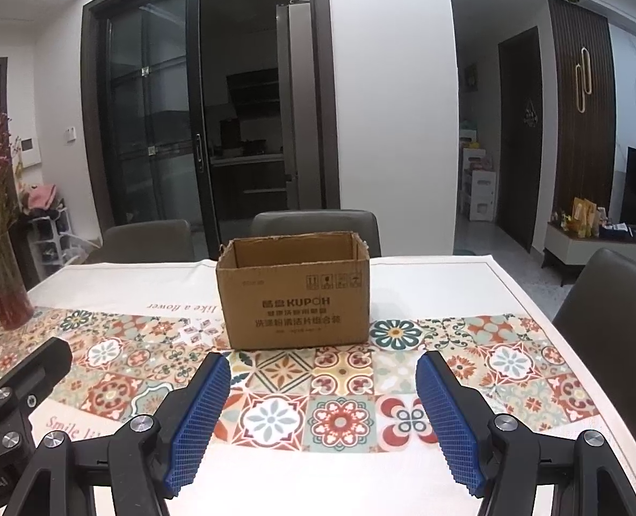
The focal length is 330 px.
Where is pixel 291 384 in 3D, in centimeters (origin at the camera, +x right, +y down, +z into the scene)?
(-3.8, 18.4, 45.6)

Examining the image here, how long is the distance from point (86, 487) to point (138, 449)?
0.088 feet

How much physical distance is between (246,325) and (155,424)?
0.443m

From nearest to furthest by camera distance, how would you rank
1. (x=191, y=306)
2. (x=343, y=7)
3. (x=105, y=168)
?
(x=191, y=306) → (x=343, y=7) → (x=105, y=168)

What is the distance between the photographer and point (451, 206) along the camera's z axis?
156.1 cm

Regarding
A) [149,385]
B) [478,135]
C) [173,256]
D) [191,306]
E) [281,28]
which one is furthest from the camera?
[478,135]

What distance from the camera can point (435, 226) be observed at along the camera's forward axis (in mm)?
1613

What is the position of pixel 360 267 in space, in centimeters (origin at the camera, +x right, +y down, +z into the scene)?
(6.2, 1.4, 48.1)

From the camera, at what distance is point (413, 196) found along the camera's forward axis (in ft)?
5.150

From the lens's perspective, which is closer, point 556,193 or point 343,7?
point 343,7

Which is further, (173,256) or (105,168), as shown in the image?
(105,168)

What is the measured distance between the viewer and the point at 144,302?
71.2cm

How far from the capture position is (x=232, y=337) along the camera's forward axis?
0.518 meters

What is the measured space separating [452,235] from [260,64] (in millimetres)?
2976

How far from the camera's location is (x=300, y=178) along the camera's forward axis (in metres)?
1.847

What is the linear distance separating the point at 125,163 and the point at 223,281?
1819 millimetres

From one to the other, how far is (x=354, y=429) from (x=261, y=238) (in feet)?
1.231

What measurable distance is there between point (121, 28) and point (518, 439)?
2.417 meters

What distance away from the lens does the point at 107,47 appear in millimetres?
1476

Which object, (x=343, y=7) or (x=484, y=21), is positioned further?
(x=484, y=21)

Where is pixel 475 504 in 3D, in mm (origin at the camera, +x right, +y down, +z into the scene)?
(166, 260, 248)

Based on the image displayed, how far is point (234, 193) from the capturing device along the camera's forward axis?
370.5 centimetres

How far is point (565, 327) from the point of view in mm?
581
